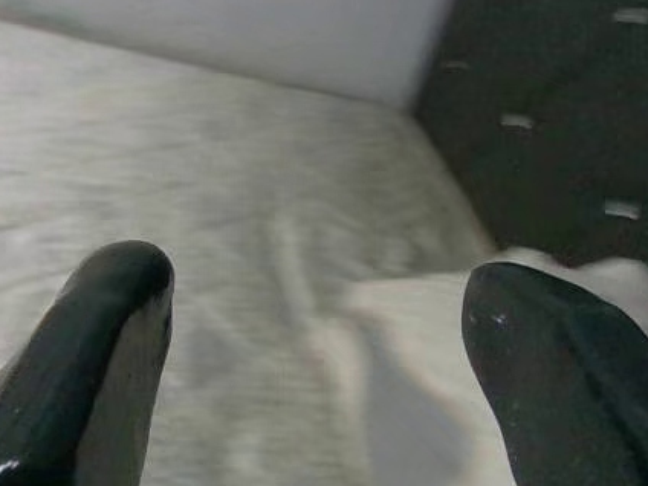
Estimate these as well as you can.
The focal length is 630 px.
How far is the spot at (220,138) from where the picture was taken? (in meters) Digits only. 0.985
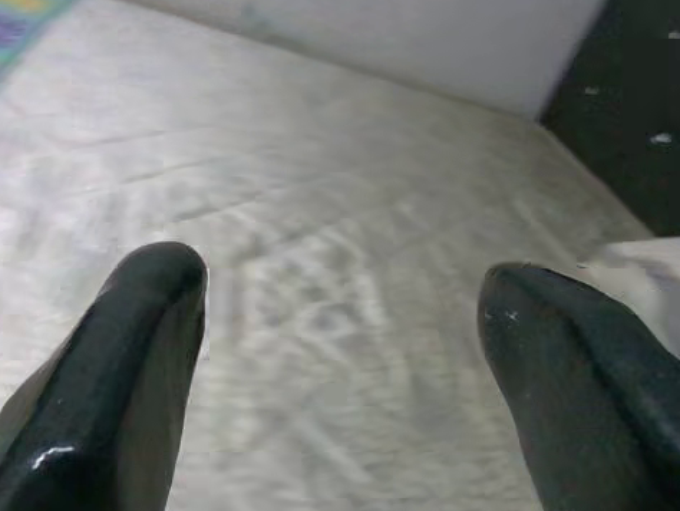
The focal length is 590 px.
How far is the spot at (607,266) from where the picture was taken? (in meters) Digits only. 0.969
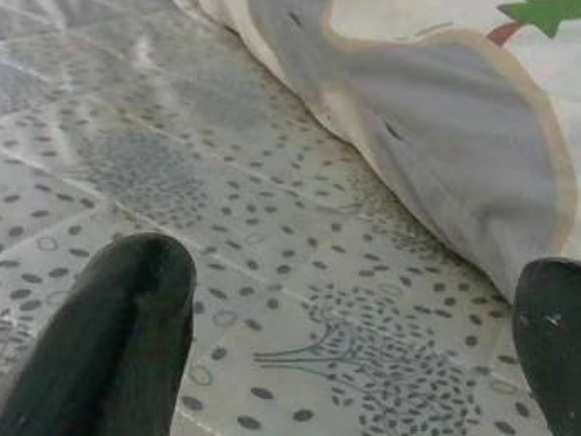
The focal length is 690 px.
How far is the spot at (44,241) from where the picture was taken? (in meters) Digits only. 0.316
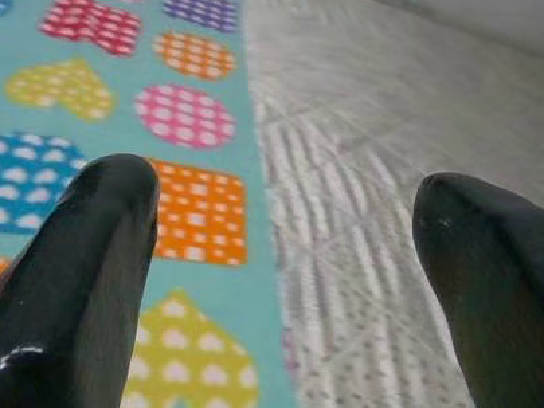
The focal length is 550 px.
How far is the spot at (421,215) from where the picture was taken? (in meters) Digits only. 0.104
